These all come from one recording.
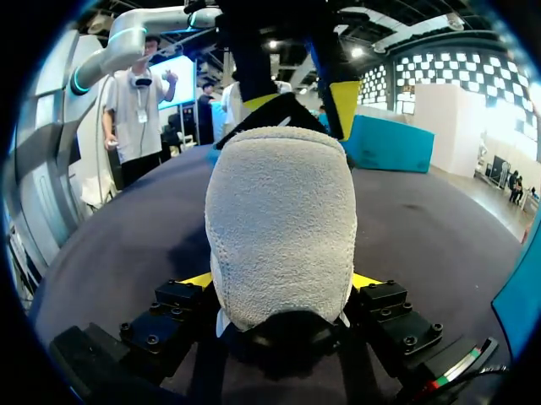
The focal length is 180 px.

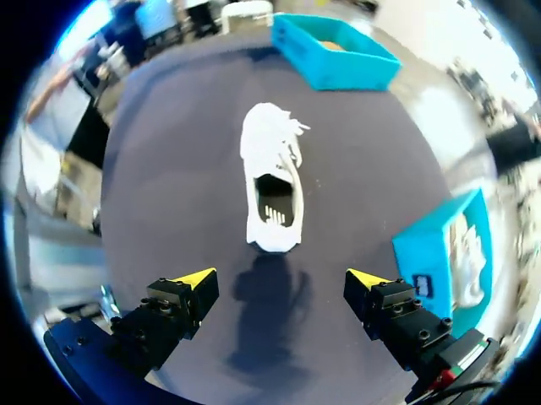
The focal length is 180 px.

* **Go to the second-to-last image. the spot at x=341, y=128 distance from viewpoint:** 93mm
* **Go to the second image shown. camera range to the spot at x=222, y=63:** 419mm
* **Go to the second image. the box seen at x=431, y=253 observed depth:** 216mm
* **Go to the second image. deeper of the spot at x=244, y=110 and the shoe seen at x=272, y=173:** The spot at x=244, y=110
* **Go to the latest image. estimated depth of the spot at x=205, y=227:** 301mm
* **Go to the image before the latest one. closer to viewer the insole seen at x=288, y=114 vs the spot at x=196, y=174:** The insole seen at x=288, y=114
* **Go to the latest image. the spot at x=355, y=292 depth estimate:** 95mm
